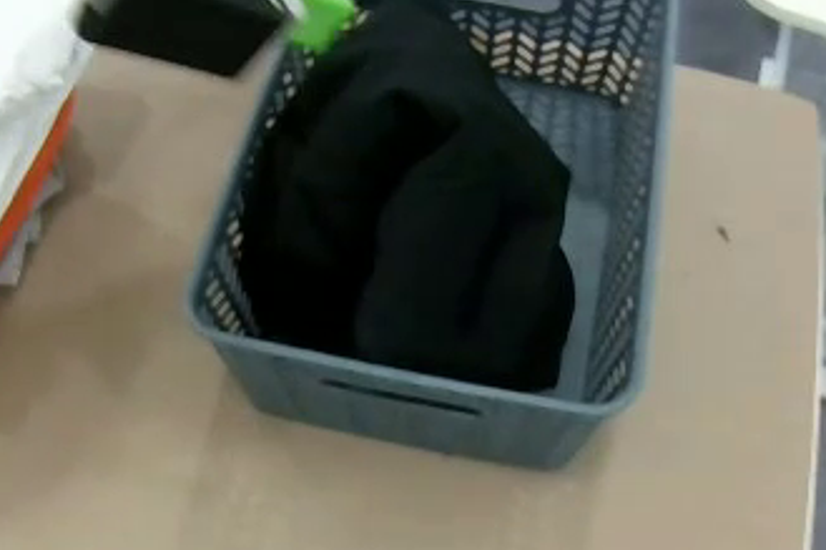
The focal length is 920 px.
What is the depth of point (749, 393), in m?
0.546
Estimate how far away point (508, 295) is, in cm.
44.8
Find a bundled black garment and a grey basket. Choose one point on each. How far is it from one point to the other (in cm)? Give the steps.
Bundled black garment: pixel (405, 194), depth ≈ 41.9 cm
Grey basket: pixel (573, 26), depth ≈ 57.2 cm
Difference across the image ≈ 18.4 cm
Depth difference = 57.2 - 41.9 = 15.3 cm
Total distance = √(difference across the image² + depth difference²) = √(18.4² + 15.3²) = 23.9 cm
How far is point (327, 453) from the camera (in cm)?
53.3
